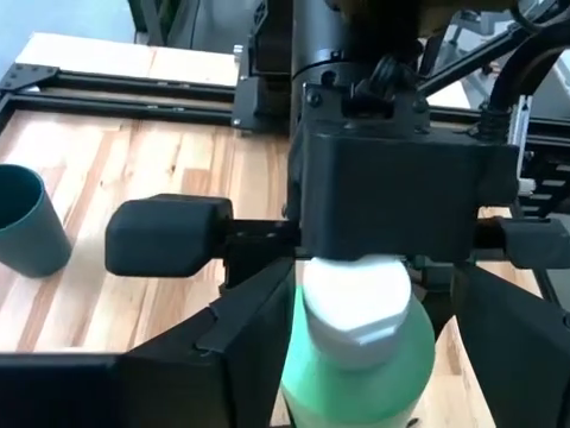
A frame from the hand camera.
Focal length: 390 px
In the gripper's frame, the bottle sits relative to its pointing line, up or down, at 7mm down.
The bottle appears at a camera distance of 92mm.
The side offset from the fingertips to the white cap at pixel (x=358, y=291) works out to 6mm left.
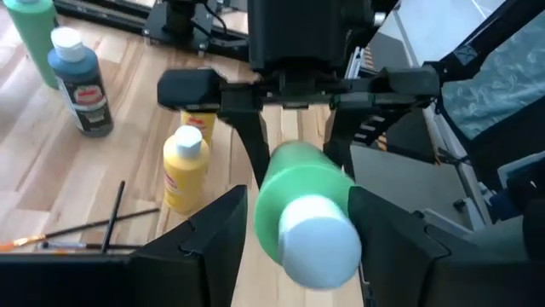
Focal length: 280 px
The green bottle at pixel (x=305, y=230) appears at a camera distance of 85mm.
